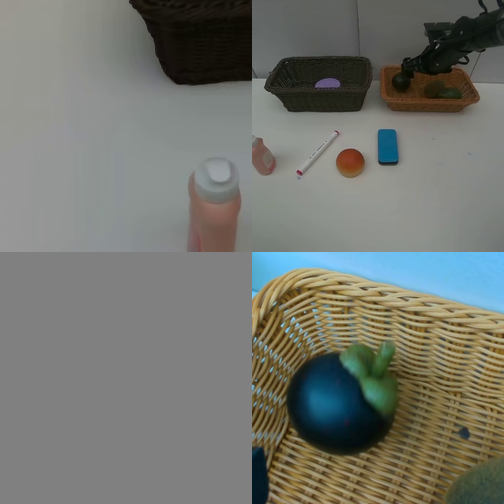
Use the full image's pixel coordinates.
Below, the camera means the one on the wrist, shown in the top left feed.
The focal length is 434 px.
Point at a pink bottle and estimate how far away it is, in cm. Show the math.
Position in the image: (213, 225)
Endpoints: (190, 221), (237, 222)
Span in pixels = sqrt((237 - 190)**2 + (222 - 221)**2) = 47 px
Real span ~ 3.3 cm
Distance from the camera = focal length * real span / span in pixels = 434 * 3.3 / 47 = 30.5 cm
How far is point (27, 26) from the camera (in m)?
0.576
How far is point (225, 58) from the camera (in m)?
0.458
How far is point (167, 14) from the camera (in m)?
0.391
